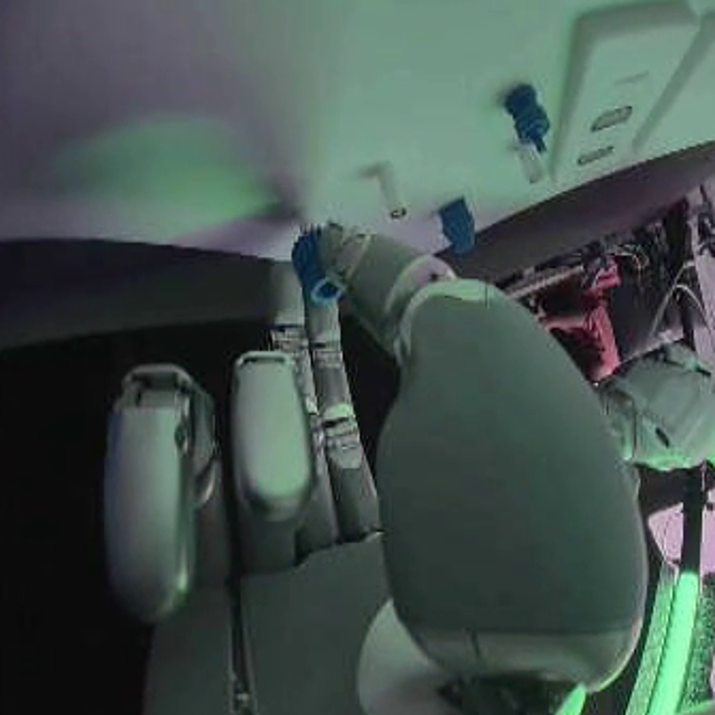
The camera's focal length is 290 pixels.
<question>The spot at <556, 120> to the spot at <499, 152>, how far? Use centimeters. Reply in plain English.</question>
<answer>The spot at <556, 120> and the spot at <499, 152> are 3cm apart.</answer>
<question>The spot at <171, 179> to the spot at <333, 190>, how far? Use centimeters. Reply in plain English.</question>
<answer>The spot at <171, 179> and the spot at <333, 190> are 7cm apart.</answer>
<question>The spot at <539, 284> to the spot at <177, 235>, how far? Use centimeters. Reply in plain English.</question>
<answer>The spot at <539, 284> and the spot at <177, 235> are 154cm apart.</answer>
